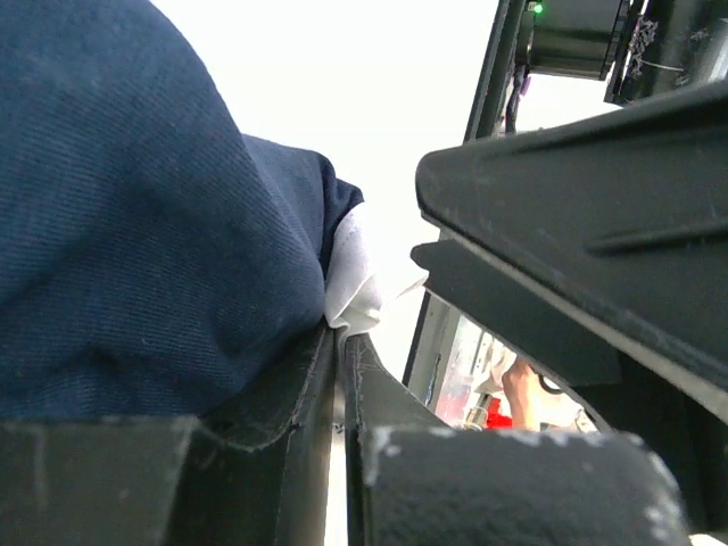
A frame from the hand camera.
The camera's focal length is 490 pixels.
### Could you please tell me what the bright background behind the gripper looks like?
A plain white surface

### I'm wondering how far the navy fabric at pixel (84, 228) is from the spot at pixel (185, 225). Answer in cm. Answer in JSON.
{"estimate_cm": 1.6}

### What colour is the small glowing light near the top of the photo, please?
Green

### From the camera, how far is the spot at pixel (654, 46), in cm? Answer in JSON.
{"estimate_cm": 30.0}

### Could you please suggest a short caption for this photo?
Gripper holding cloth

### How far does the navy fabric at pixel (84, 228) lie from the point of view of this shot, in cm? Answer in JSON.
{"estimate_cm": 6.8}

